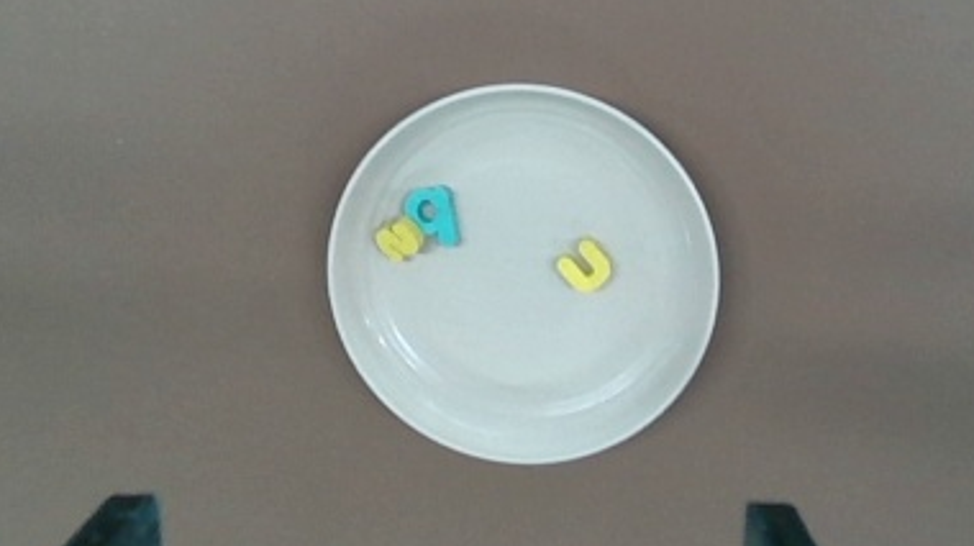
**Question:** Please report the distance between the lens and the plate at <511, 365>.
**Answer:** Around 53.1 cm.

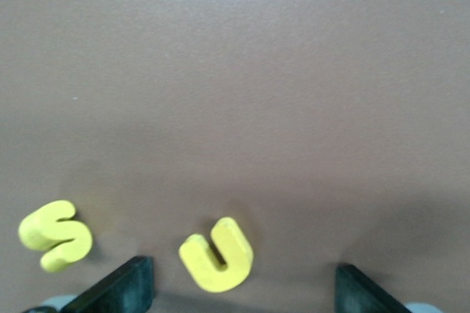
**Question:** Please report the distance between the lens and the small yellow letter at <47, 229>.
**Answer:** Around 12.3 cm.

